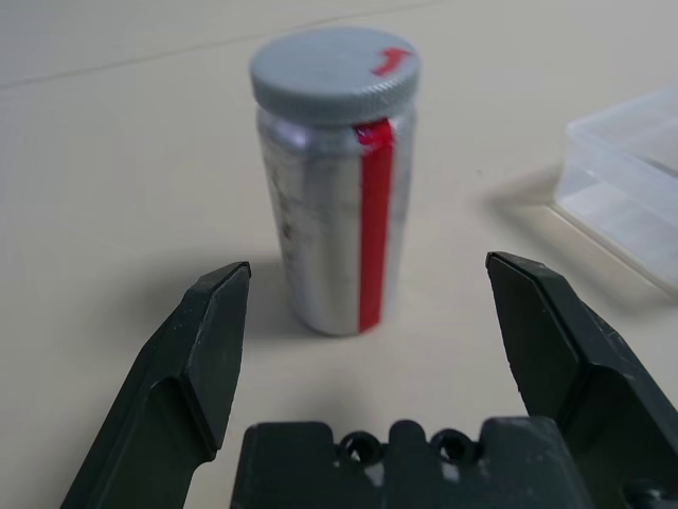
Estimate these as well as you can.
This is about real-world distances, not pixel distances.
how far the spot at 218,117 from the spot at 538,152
23.4 centimeters.
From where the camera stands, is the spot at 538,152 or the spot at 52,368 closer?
The spot at 52,368.
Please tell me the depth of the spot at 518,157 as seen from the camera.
28.6 centimeters.
